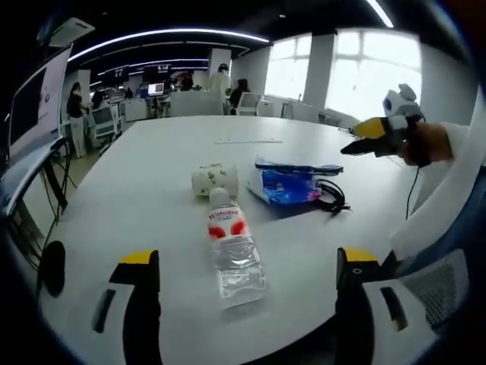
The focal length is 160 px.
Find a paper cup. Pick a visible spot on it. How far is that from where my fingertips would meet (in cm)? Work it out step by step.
Where the fingertips would meet: at (245, 241), depth ~ 12.4 cm
Paper cup: at (216, 175), depth ~ 27.3 cm
Forward = object depth - fingertip depth = 27.3 - 12.4 = 14.9 cm
Right of the fingertips ~ -5.2 cm
Down from the fingertips ~ -5.9 cm
Straight-line distance = sqrt(forward**2 + right**2 + down**2) = sqrt(14.9**2 + (-5.2)**2 + (-5.9)**2) = 16.8 cm
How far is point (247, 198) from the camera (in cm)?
31.5
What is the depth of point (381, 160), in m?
0.75
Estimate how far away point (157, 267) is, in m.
0.08
